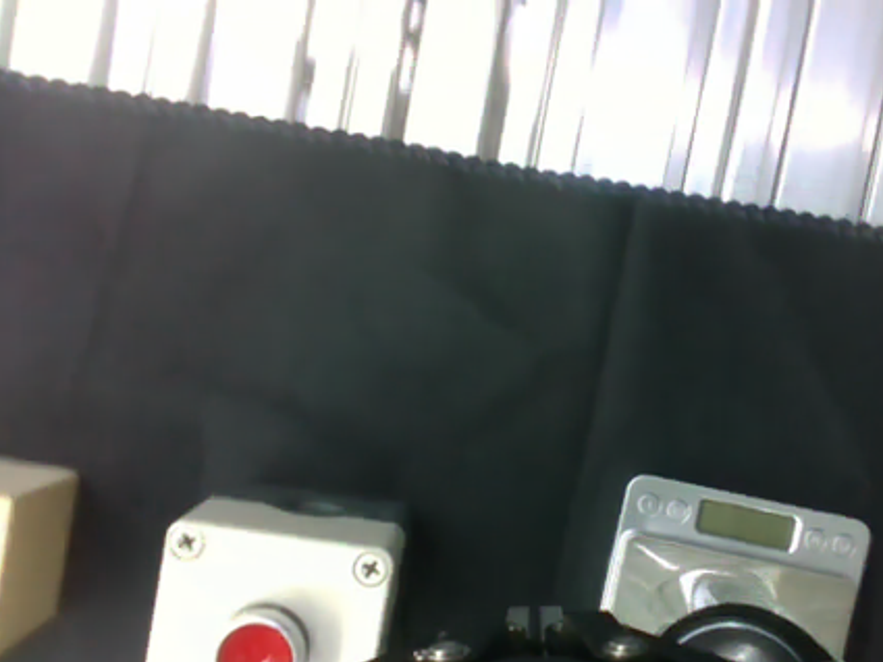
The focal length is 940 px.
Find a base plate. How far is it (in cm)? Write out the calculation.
Position in the image: (734, 544)
Endpoints: (613, 545), (856, 597)
Size in the image = sqrt((856 - 613)**2 + (597 - 545)**2) = 249 px
True size ~ 10.5 cm
Distance from the camera = focal length * true size / size in the image = 940 * 10.5 / 249 = 39.6 cm
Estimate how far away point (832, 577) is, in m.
0.392
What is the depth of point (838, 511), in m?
0.400
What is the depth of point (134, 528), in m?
0.384
